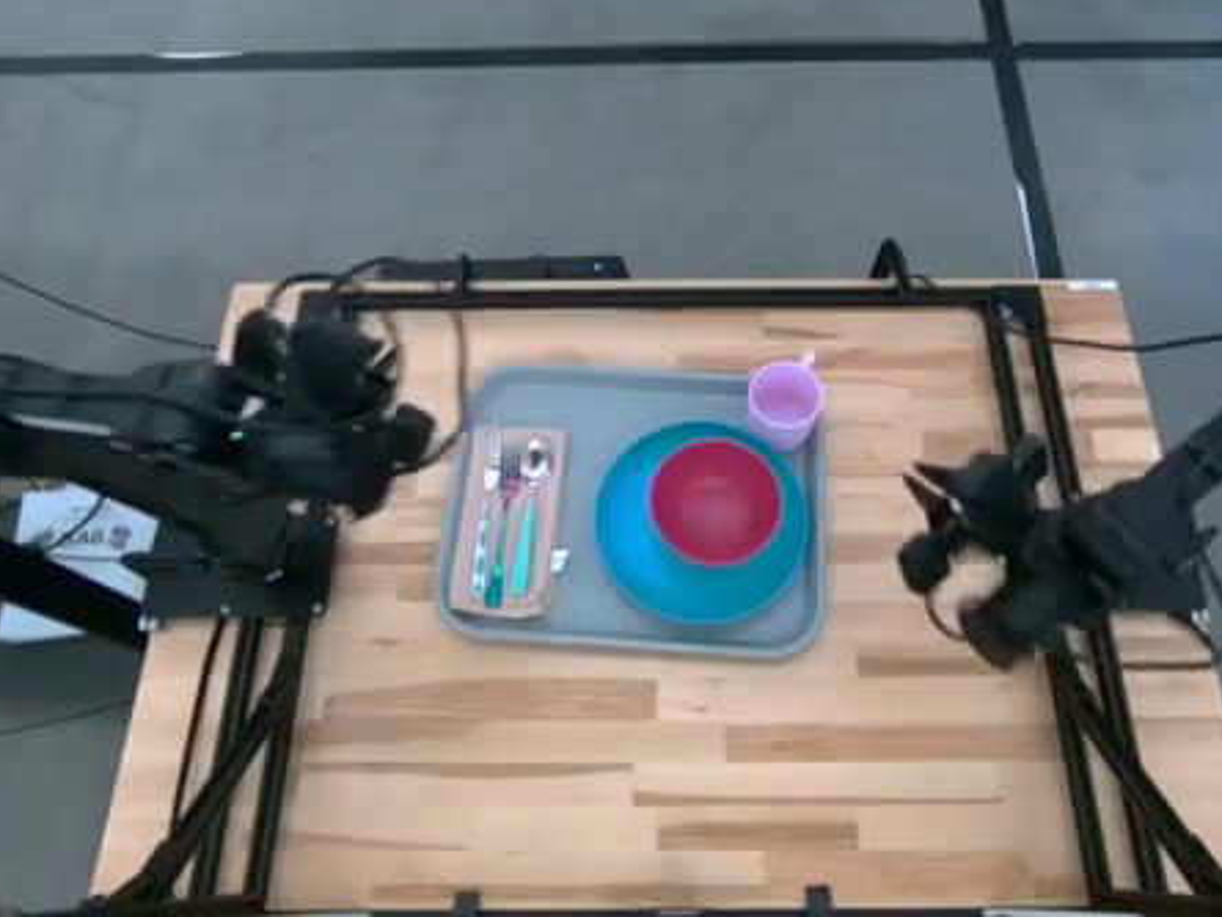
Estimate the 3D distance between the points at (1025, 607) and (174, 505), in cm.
76.5
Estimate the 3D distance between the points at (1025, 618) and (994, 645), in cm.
4.0
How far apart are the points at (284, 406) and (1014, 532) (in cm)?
60.7
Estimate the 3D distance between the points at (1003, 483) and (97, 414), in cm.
70.6
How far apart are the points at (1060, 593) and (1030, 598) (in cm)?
2.6
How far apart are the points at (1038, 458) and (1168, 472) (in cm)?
13.9
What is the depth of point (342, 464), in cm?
60.1
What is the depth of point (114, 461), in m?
0.778
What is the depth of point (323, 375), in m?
0.678
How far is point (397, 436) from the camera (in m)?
0.721
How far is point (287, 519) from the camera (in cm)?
92.1
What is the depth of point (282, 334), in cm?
66.6
